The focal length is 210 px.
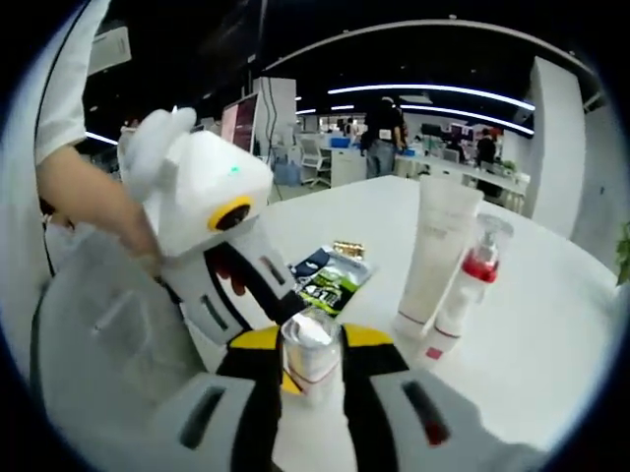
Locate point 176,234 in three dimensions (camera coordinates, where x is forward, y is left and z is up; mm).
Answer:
(88, 69, 0)

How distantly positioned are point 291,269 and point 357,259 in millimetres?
123

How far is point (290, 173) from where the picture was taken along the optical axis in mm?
3555

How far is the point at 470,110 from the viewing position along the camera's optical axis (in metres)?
3.256

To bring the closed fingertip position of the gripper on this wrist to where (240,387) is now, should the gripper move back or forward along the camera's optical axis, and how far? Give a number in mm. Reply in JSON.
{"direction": "back", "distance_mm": 77}

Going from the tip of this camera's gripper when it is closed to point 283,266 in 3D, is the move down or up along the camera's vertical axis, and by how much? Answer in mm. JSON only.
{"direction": "up", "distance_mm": 30}

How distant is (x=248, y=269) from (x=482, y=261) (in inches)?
7.62

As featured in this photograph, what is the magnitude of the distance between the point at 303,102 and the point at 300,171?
8.483 feet

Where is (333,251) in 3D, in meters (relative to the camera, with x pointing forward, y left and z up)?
(0.399, -0.039, -0.032)

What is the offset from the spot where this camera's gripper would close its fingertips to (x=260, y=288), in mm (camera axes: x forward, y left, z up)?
(22, 51, 15)

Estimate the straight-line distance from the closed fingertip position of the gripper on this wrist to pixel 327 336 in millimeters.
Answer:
26

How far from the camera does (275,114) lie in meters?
3.862

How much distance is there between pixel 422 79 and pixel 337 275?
487.7 centimetres

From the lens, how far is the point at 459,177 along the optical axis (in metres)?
1.767

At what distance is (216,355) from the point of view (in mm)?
195

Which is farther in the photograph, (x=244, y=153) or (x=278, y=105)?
(x=278, y=105)

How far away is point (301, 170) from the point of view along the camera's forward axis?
3597 mm

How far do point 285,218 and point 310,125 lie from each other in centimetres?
513.2

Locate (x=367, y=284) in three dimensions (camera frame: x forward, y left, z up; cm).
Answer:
(31.2, -8.6, -7.9)

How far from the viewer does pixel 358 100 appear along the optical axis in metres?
4.369

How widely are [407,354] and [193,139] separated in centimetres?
27.7

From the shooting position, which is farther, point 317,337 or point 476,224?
point 476,224

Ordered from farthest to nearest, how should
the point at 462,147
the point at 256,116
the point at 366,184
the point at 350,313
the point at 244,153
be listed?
the point at 462,147 → the point at 366,184 → the point at 256,116 → the point at 350,313 → the point at 244,153

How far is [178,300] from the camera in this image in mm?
111

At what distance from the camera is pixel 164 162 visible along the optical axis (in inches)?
2.89

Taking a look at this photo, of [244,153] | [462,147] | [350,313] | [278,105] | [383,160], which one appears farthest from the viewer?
[278,105]

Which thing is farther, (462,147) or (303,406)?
(462,147)
